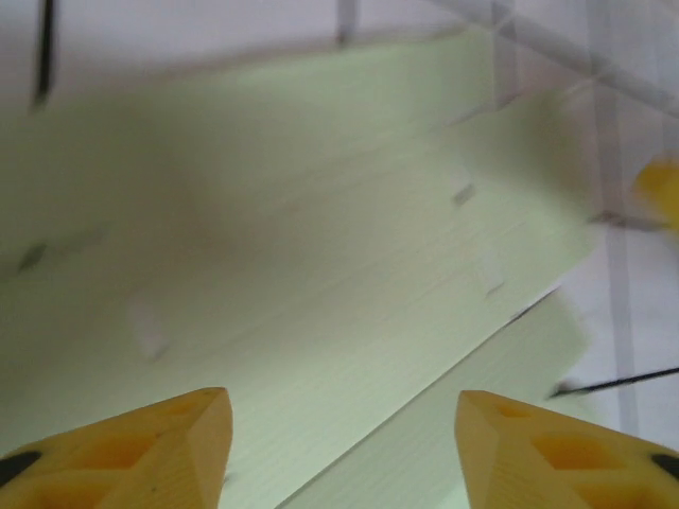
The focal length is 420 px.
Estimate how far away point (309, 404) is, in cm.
14.9
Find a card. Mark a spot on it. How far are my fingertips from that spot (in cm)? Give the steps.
Where the fingertips would meet: pixel (343, 409), depth ≈ 9.4 cm
Card: pixel (317, 265), depth ≈ 15.5 cm
Forward = object depth − fingertip depth = 15.5 − 9.4 = 6.1 cm
Right of the fingertips ≈ -0.9 cm
Down from the fingertips ≈ -3.1 cm
Total distance = √(forward² + right² + down²) = √(6.1² + (-0.9)² + (-3.1)²) = 6.9 cm
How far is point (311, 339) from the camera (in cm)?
15.1
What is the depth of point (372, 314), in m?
0.166
